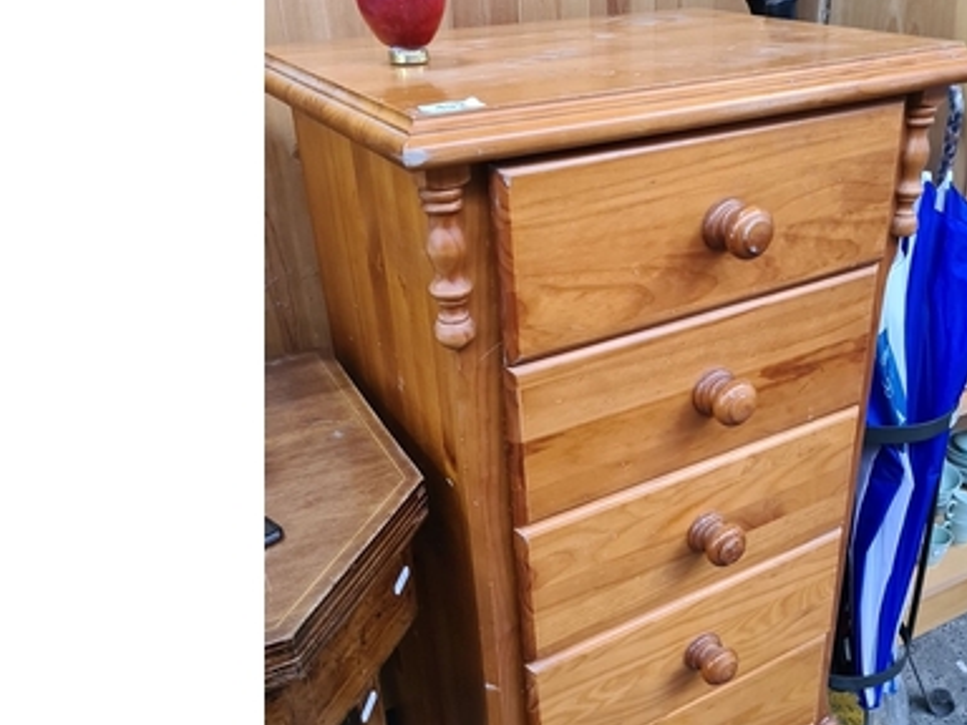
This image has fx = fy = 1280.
[INFO] Euclidean distance the red apple at [401, 1] to the wooden side table at [341, 643]: 22 in
